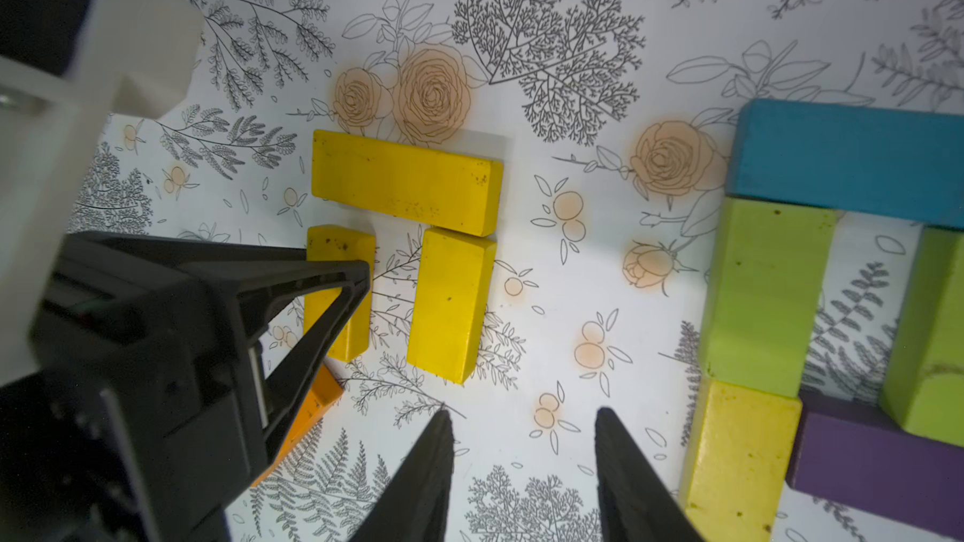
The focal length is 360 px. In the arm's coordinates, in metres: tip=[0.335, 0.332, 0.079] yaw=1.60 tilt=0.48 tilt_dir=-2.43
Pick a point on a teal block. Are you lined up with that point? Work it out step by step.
Teal block: at (882, 163)
Going straight down, the gripper lands at: (567, 333)
Gap right in the picture ≈ 0.097 m
Gap up in the picture ≈ 0.067 m
Picture right, in the arm's axes = (cos(yaw), sin(yaw)) = (cos(1.60), sin(1.60)) = (-0.029, 1.000)
Picture up, in the arm's axes = (-sin(yaw), cos(yaw)) = (-1.000, -0.029)
Move = gap right · picture right + gap up · picture up = 0.097 · (-0.029, 1.000) + 0.067 · (-1.000, -0.029) = (-0.070, 0.095) m
Target = tip + move = (0.335, 0.332) + (-0.070, 0.095) = (0.265, 0.427) m
Length of the move = √((-0.070)² + 0.095²) = 0.118 m
Lined up (within 0.02 m)? 0.118 ≥ 0.02, so no
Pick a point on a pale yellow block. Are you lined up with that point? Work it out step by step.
Pale yellow block: at (740, 449)
Going straight down, the gripper lands at: (567, 333)
Gap right in the picture ≈ 0.065 m
Gap up in the picture ≈ -0.027 m
Picture right, in the arm's axes = (cos(yaw), sin(yaw)) = (cos(1.60), sin(1.60)) = (-0.029, 1.000)
Picture up, in the arm's axes = (-sin(yaw), cos(yaw)) = (-1.000, -0.029)
Move = gap right · picture right + gap up · picture up = 0.065 · (-0.029, 1.000) + (-0.027) · (-1.000, -0.029) = (0.025, 0.066) m
Target = tip + move = (0.335, 0.332) + (0.025, 0.066) = (0.360, 0.398) m
Length of the move = √(0.025² + 0.066²) = 0.071 m
Lined up (within 0.02 m)? 0.071 ≥ 0.02, so no
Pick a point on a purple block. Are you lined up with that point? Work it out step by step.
Purple block: at (901, 467)
Going straight down, the gripper lands at: (567, 333)
Gap right in the picture ≈ 0.110 m
Gap up in the picture ≈ -0.022 m
Picture right, in the arm's axes = (cos(yaw), sin(yaw)) = (cos(1.60), sin(1.60)) = (-0.029, 1.000)
Picture up, in the arm's axes = (-sin(yaw), cos(yaw)) = (-1.000, -0.029)
Move = gap right · picture right + gap up · picture up = 0.110 · (-0.029, 1.000) + (-0.022) · (-1.000, -0.029) = (0.019, 0.111) m
Target = tip + move = (0.335, 0.332) + (0.019, 0.111) = (0.354, 0.443) m
Length of the move = √(0.019² + 0.111²) = 0.113 m
Lined up (within 0.02 m)? 0.113 ≥ 0.02, so no
